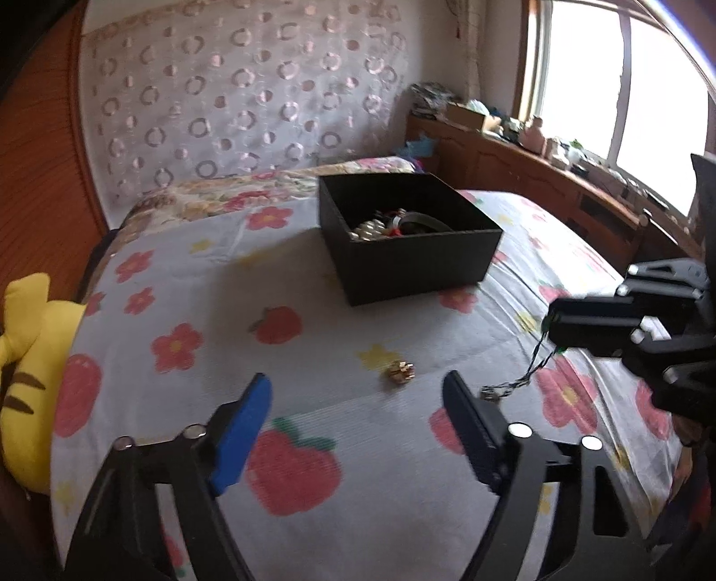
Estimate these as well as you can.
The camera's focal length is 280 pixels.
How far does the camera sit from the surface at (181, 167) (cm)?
144.6 cm

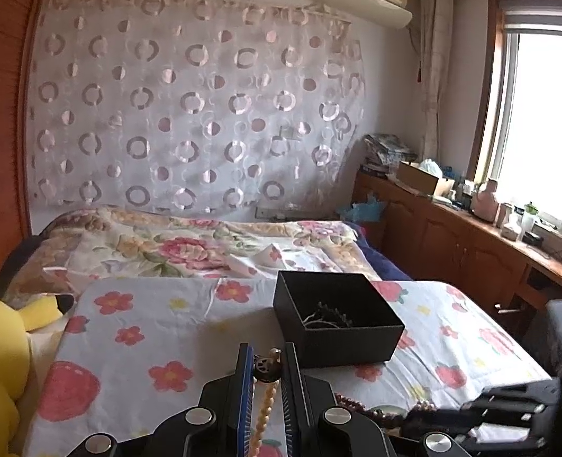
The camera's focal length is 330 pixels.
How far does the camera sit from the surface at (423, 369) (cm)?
35.4 cm

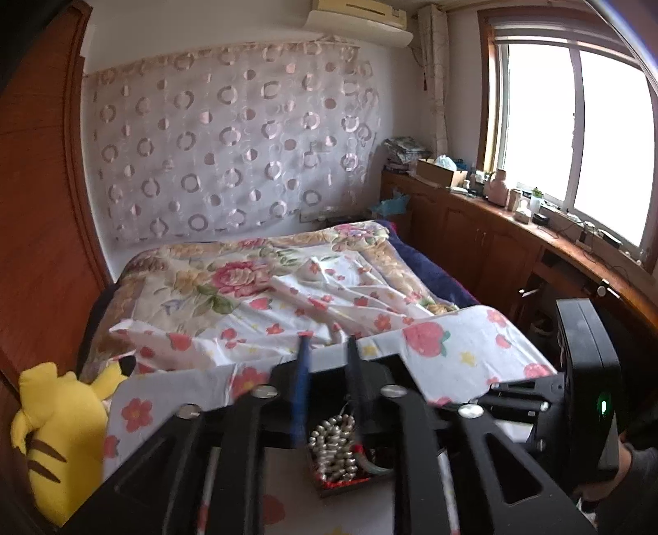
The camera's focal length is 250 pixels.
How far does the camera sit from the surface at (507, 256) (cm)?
114.6 cm

